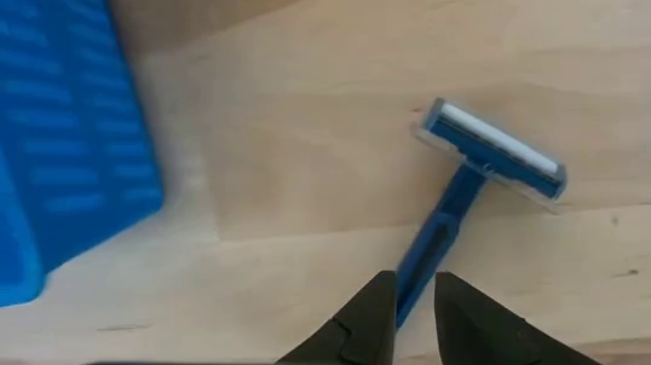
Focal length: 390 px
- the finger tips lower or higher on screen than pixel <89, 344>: Higher
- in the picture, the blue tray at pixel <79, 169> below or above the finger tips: Above
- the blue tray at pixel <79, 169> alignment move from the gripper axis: Left 9 cm, then up 3 cm
